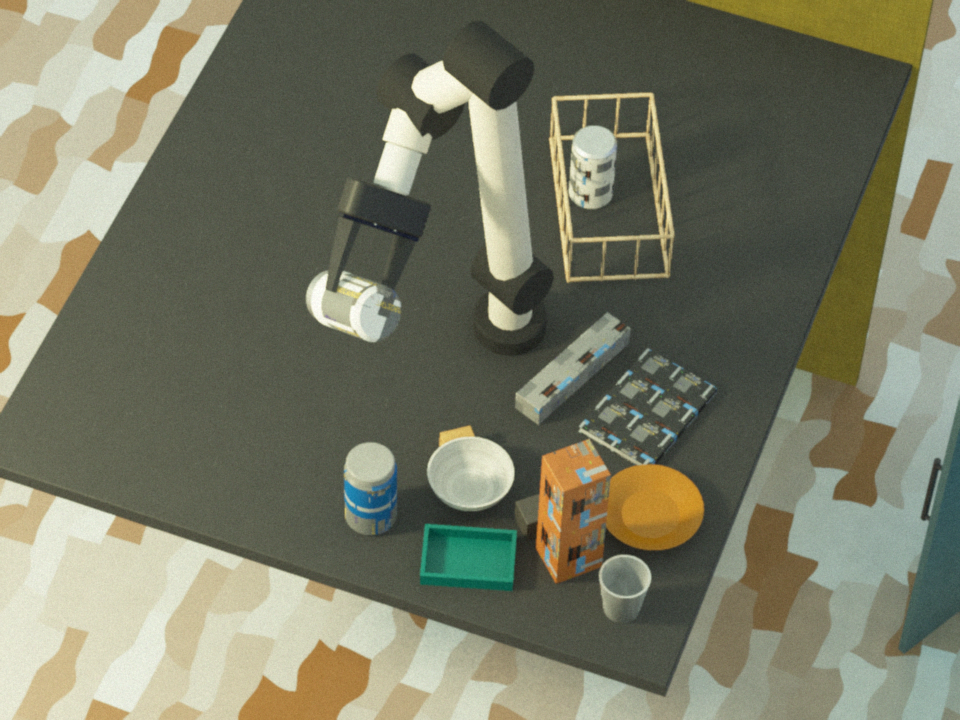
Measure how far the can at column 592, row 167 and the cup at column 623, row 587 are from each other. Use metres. 0.69 metres.
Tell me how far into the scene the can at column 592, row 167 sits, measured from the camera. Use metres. 4.66 metres.
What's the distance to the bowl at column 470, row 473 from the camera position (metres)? 4.43 metres.
